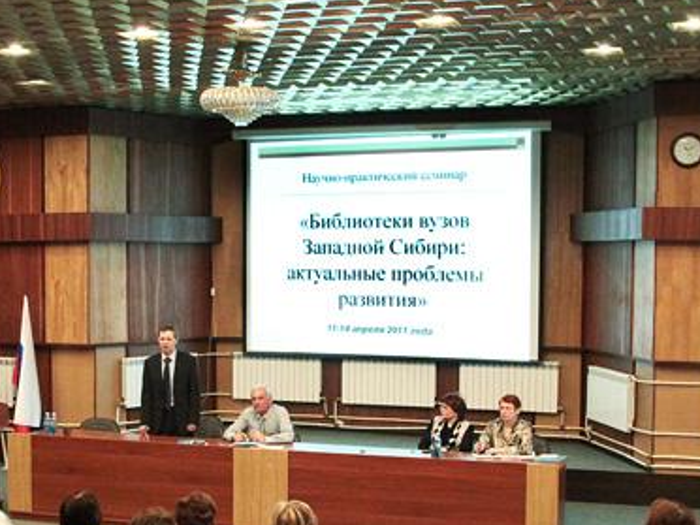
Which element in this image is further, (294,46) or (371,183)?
(371,183)

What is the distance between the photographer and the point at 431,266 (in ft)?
38.2

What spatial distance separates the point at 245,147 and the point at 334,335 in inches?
94.7

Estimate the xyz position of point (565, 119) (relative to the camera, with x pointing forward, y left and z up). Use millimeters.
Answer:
(11785, -2218, 1492)

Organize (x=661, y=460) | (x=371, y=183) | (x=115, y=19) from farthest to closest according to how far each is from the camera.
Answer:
(x=371, y=183) → (x=661, y=460) → (x=115, y=19)

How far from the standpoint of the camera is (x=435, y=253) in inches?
458

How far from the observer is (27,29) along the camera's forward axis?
23.8 feet

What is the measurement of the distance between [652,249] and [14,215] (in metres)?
6.32

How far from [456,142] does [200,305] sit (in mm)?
3453

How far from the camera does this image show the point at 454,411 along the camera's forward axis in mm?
8233

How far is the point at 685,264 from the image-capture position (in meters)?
10.1

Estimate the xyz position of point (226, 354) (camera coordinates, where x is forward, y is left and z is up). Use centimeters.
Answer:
(1262, 144, -108)

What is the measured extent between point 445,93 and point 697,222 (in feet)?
8.43

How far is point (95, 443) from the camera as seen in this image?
334 inches

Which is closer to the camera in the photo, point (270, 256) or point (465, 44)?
point (465, 44)

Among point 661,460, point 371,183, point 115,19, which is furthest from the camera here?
point 371,183

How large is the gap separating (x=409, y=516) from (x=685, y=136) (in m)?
4.39

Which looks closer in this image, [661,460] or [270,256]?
[661,460]

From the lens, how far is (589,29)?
7760 mm

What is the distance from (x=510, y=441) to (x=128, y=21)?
4.00 metres

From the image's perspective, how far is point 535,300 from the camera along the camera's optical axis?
1148 cm

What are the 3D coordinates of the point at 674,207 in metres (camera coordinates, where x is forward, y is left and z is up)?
(10.02, -2.81, 0.48)

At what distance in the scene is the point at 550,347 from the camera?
11.9 m
